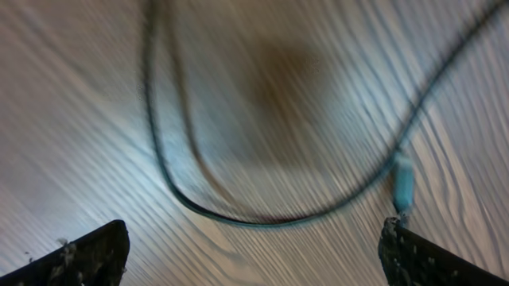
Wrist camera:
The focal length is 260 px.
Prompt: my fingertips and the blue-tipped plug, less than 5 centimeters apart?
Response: No

